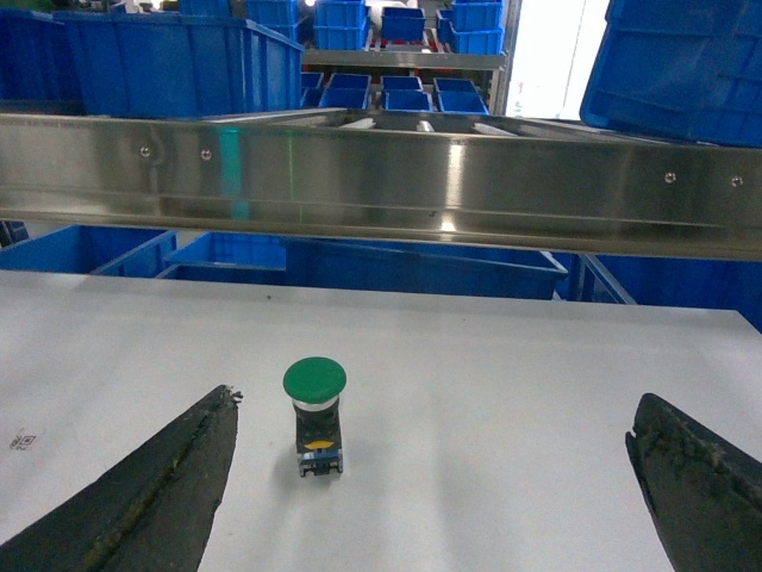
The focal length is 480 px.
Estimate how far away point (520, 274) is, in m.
0.79
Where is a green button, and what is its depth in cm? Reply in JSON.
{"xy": [316, 417], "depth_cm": 28.6}
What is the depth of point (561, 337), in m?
0.47
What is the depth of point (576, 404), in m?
0.39
